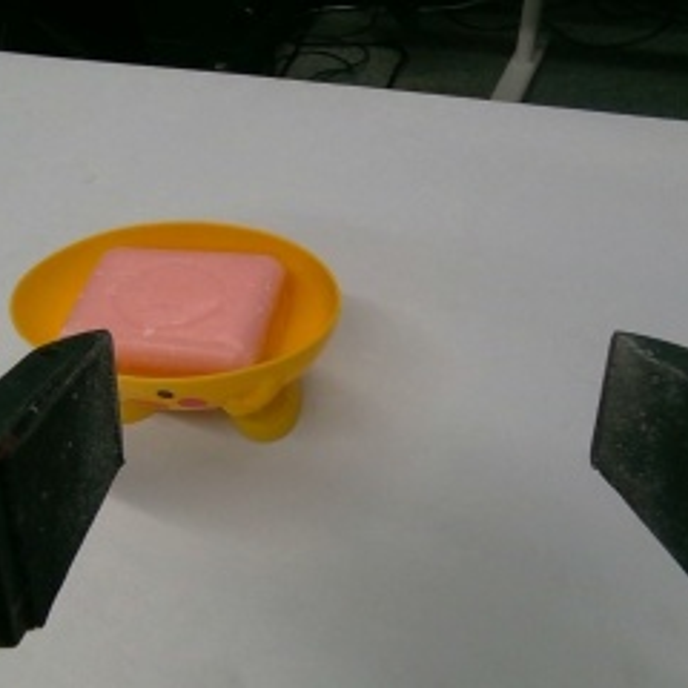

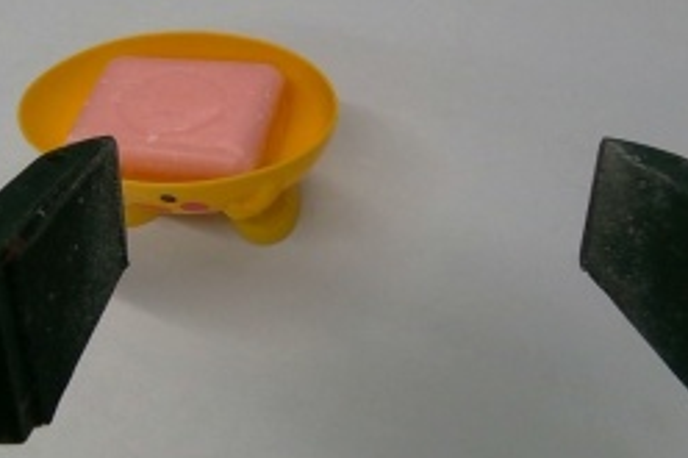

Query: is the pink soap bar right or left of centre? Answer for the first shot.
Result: left
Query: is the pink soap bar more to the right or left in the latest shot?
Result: left
